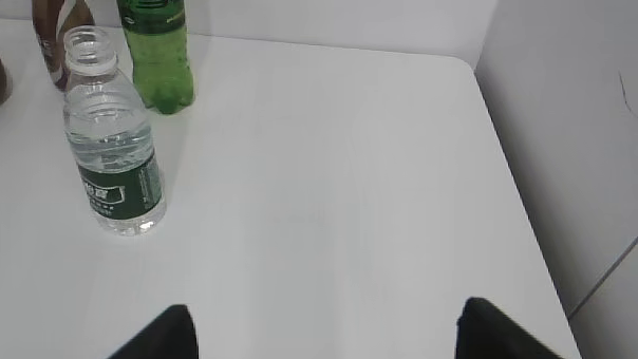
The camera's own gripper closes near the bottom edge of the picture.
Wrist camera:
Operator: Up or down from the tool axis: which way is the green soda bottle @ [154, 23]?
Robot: Shift up.
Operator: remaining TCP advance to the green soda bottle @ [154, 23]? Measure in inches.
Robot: 15.8 inches in the pointing direction.
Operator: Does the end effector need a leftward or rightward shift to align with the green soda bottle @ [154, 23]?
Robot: For the green soda bottle @ [154, 23], it's left.
